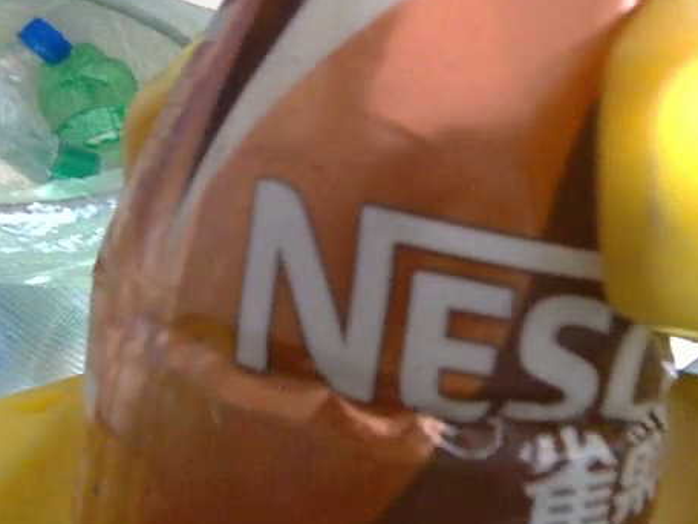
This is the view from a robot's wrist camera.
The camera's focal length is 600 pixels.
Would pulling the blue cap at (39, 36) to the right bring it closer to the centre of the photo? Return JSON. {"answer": "yes"}
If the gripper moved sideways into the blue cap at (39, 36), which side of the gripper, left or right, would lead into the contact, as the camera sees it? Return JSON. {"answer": "left"}
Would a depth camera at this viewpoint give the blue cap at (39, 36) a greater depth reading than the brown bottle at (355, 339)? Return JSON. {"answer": "yes"}
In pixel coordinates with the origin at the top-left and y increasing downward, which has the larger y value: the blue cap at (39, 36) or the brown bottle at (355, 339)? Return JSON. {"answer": "the brown bottle"}
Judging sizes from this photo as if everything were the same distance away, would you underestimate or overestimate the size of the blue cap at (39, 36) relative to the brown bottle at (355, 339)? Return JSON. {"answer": "underestimate"}
